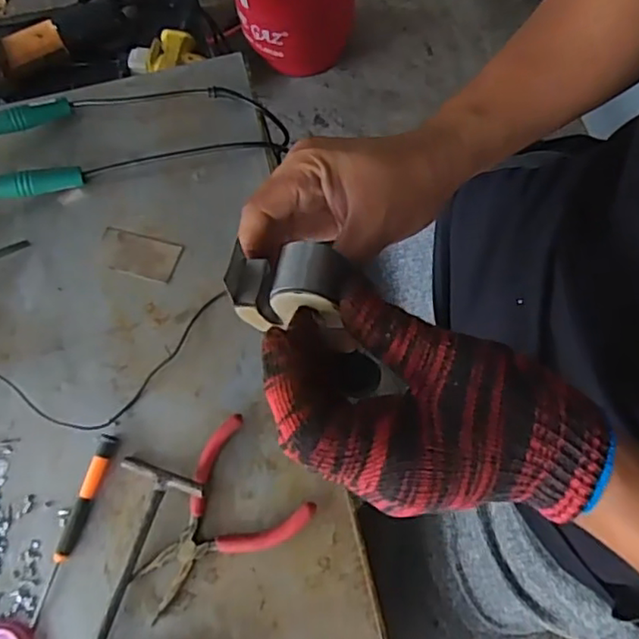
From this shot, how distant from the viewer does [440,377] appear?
0.269 metres

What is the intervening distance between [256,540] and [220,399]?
115 millimetres

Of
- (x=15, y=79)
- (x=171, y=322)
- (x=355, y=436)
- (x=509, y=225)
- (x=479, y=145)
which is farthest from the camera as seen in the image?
(x=15, y=79)

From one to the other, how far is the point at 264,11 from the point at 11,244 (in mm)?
944

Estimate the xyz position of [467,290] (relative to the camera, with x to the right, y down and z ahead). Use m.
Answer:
(0.120, -0.026, 0.491)

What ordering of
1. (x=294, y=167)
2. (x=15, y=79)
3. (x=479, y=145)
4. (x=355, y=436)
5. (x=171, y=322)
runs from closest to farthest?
1. (x=355, y=436)
2. (x=294, y=167)
3. (x=479, y=145)
4. (x=171, y=322)
5. (x=15, y=79)

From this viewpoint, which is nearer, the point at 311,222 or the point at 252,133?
the point at 311,222

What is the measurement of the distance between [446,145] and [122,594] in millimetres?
419

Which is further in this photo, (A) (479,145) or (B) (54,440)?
(B) (54,440)

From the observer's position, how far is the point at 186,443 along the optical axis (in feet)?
1.785

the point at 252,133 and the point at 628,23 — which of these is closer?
the point at 628,23

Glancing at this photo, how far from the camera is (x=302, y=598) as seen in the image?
509 millimetres

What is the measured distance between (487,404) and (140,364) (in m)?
0.377

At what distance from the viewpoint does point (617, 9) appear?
343 millimetres

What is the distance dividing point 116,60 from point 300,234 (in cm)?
66.5

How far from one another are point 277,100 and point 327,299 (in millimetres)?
1373

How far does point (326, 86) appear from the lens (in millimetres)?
1538

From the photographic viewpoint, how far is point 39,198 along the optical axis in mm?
619

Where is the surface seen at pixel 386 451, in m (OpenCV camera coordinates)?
(0.027, 0.051, 0.255)

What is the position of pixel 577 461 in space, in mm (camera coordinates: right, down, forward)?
(110, 58, 270)

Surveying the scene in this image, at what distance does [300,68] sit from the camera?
1.475m

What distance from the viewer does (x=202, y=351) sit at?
56.0 centimetres

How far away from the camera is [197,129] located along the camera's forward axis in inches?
24.35
